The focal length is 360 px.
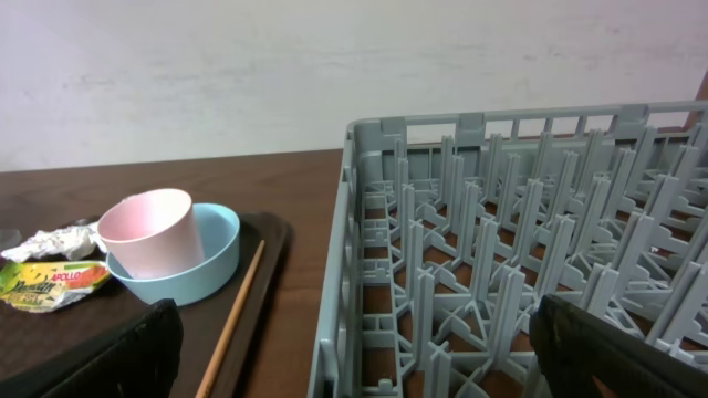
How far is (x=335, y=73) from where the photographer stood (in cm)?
55.5

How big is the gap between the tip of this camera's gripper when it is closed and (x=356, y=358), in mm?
159

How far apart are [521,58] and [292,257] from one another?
1.470 feet

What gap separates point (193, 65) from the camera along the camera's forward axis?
55.2 cm

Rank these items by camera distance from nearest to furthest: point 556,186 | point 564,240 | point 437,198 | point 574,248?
point 564,240
point 574,248
point 556,186
point 437,198

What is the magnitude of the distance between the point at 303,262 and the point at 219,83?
13.90 inches

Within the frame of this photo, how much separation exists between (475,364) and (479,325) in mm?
35

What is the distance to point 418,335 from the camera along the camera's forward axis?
239 millimetres

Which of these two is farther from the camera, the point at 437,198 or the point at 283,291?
the point at 437,198

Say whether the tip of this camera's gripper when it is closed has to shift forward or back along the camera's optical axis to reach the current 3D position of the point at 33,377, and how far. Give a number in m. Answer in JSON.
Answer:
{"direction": "back", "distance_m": 0.037}

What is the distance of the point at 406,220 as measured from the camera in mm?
324

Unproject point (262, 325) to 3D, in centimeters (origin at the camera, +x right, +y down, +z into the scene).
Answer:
(-7.4, 10.8, 30.1)

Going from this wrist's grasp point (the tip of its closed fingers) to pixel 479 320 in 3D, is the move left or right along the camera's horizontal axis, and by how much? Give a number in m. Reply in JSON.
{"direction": "right", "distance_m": 0.099}

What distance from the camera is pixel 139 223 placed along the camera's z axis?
319 millimetres

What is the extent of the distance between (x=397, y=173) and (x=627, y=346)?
375 mm

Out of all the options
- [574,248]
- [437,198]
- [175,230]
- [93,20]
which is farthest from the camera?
[93,20]

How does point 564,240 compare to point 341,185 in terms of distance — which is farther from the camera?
point 341,185

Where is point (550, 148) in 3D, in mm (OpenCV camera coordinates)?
(238, -58, 425)

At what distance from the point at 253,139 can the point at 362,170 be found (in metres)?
0.247

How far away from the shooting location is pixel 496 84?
0.556 meters

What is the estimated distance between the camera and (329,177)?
0.529 metres

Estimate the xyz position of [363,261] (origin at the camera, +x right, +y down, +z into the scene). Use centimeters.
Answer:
(1.2, 6.1, 34.1)

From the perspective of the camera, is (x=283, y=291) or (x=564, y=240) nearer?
(x=564, y=240)

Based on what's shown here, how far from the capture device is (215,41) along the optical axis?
0.534m

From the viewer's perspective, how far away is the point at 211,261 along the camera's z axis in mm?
311

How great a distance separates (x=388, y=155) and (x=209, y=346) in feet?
0.963

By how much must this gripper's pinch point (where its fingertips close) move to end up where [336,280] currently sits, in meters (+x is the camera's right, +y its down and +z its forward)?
(-0.008, 0.012, 0.109)
